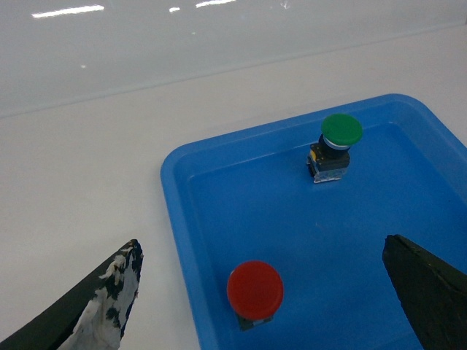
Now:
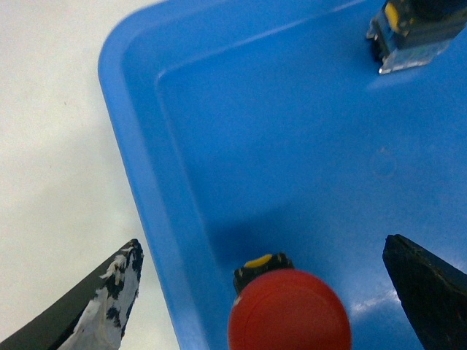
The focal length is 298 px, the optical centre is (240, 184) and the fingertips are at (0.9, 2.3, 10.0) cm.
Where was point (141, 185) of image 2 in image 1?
[179, 232]
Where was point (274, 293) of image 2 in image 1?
[251, 269]
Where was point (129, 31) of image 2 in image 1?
[180, 153]
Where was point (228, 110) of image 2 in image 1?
[228, 198]
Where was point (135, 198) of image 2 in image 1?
[176, 239]
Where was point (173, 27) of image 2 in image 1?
[201, 154]
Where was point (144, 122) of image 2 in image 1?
[182, 197]
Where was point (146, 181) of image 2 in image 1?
[182, 230]
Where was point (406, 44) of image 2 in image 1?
[322, 168]
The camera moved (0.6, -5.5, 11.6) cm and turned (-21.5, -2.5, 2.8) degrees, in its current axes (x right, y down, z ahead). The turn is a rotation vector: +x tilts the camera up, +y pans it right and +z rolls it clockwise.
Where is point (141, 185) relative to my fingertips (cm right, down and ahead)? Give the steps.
In image 1: (179, 232)
Lens distortion: small
With the camera's turn undone = (179, 232) rotated by (21.5, 2.5, -2.8) degrees = (192, 121)
Shift in y = 121 - 185 = -64 px
Pixels from centre = 121 - 184 = -63 px
Depth = (focal length · move down - pixels from centre · move ahead) / shift = (298 · (-5.5) - (-63) · 11.6) / (-64) = (-1639 - (-730.8)) / (-64) = -908.2 / (-64) = 14.2 cm
Right of the camera = (x - centre x) · depth / focal length = (141 - 240) · 14.2 / 298 = -4.7 cm
Down from the camera = (y - centre y) · depth / focal length = (185 - 184) · 14.2 / 298 = 0.0 cm
From the fingertips = (right, down, depth) - fingertips = (-4.7, 0.0, 14.2) - (0.9, 2.3, 10.0) = (-5.6, -2.3, 4.2) cm
Between the fingers? no
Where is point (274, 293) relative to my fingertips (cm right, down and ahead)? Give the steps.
In image 1: (251, 269)
Lens distortion: small
With the camera's turn undone = (251, 269) rotated by (21.5, 2.5, -2.8) degrees = (265, 154)
Shift in y = 154 - 293 = -139 px
Pixels from centre = 154 - 184 = -30 px
Depth = (focal length · move down - pixels from centre · move ahead) / shift = (298 · (-5.5) - (-30) · 11.6) / (-139) = (-1639 - (-348)) / (-139) = -1291 / (-139) = 9.3 cm
Right of the camera = (x - centre x) · depth / focal length = (274 - 240) · 9.3 / 298 = 1.1 cm
Down from the camera = (y - centre y) · depth / focal length = (293 - 184) · 9.3 / 298 = 3.4 cm
From the fingertips = (right, down, depth) - fingertips = (1.1, 3.4, 9.3) - (0.9, 2.3, 10.0) = (0.2, 1.1, -0.7) cm
Between the fingers? yes
